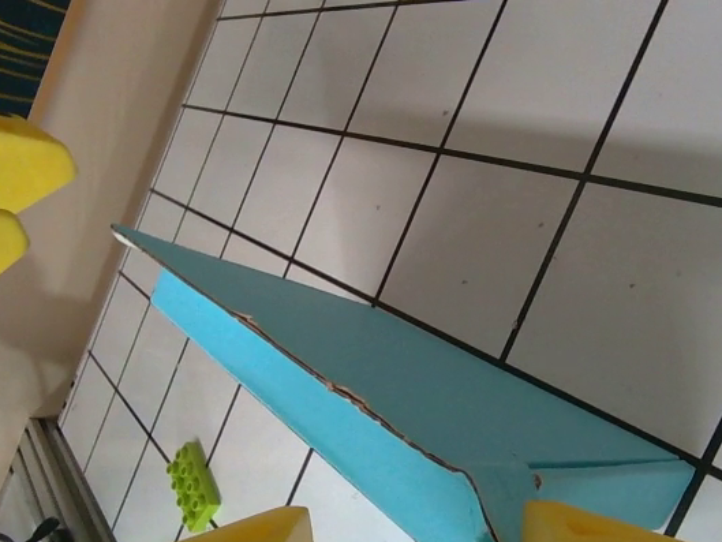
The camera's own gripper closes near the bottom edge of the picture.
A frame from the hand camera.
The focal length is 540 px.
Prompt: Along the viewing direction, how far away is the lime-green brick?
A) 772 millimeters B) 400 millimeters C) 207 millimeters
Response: B) 400 millimeters

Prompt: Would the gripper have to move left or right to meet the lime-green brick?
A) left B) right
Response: A) left

